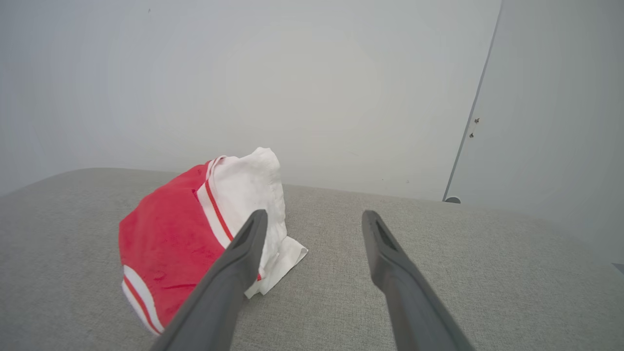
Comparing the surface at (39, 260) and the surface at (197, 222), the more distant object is the surface at (39, 260).
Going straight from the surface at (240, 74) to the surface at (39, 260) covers 490 mm.
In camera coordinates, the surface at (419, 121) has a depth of 571 mm.
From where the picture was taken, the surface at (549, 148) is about 569 mm away.
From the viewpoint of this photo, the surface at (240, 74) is 587 mm away.
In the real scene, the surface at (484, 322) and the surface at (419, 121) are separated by 447 mm, point to point.
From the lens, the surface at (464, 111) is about 546 mm away.
